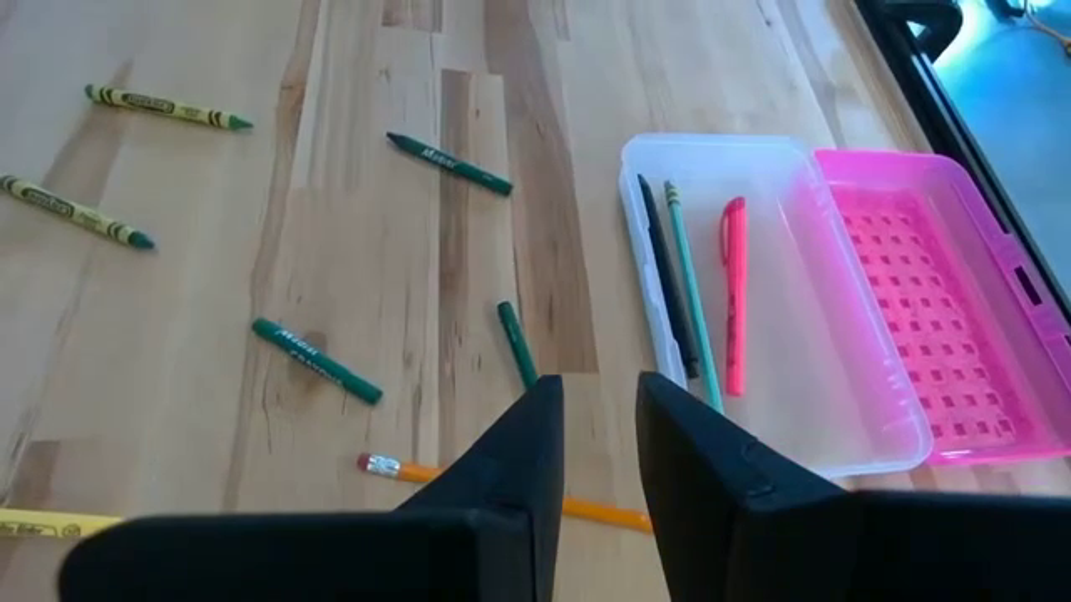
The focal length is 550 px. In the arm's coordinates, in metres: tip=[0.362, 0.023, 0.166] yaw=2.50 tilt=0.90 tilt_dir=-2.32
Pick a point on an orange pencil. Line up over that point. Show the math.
Orange pencil: pixel (377, 465)
Going straight down, the gripper lands at: (516, 527)
Offset right in the image ≈ -0.067 m
Offset up in the image ≈ 0.025 m
Image right, in the arm's axes = (cos(yaw), sin(yaw)) = (cos(2.50), sin(2.50)) = (-0.801, 0.598)
Image up, in the arm's axes = (-sin(yaw), cos(yaw)) = (-0.598, -0.801)
Move = offset right × image right + offset up × image up = -0.067 × (-0.801, 0.598) + 0.025 × (-0.598, -0.801) = (0.039, -0.060) m
Target = tip + move = (0.362, 0.023) + (0.039, -0.060) = (0.401, -0.037) m
Length of the move = √(0.039² + (-0.060)²) = 0.072 m
Lined up already (within 0.02 m)? 0.072 ≥ 0.02, so no
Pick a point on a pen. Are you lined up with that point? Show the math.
Pen: pixel (733, 218)
Going straight down, the gripper lands at: (516, 527)
Offset right in the image ≈ 0.136 m
Offset up in the image ≈ 0.194 m
Image right, in the arm's axes = (cos(yaw), sin(yaw)) = (cos(2.50), sin(2.50)) = (-0.801, 0.598)
Image up, in the arm's axes = (-sin(yaw), cos(yaw)) = (-0.598, -0.801)
Move = offset right × image right + offset up × image up = 0.136 × (-0.801, 0.598) + 0.194 × (-0.598, -0.801) = (-0.225, -0.074) m
Target = tip + move = (0.362, 0.023) + (-0.225, -0.074) = (0.137, -0.051) m
Length of the move = √((-0.225)² + (-0.074)²) = 0.237 m
Lined up (within 0.02 m)? 0.237 ≥ 0.02, so no
